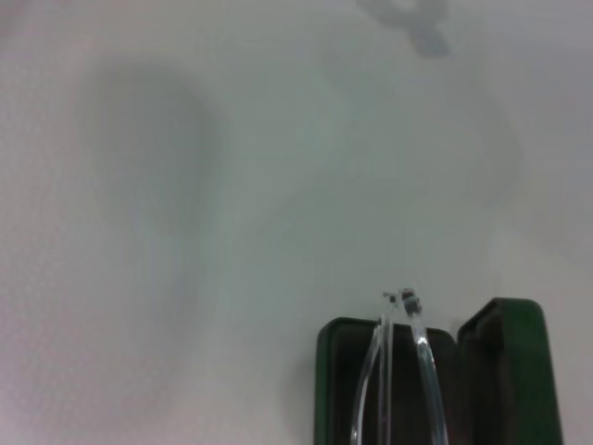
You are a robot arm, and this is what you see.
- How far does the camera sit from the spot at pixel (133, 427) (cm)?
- 22.0 cm
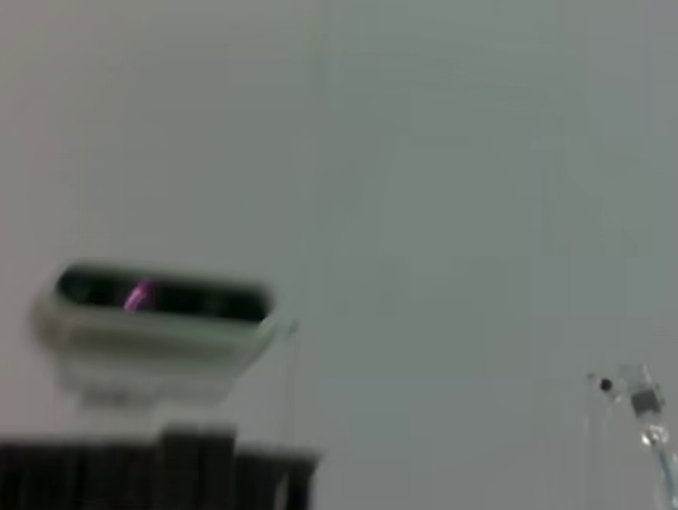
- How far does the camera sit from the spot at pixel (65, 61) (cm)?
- 74.5 cm
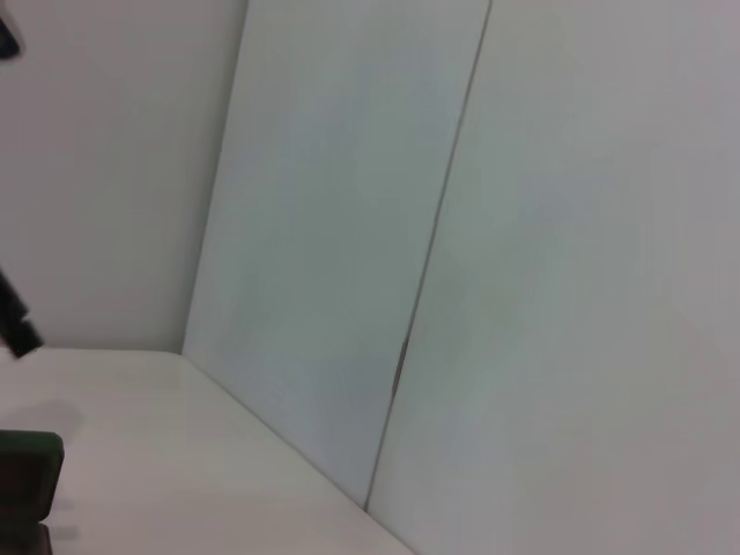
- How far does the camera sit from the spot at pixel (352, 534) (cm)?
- 60.6 cm
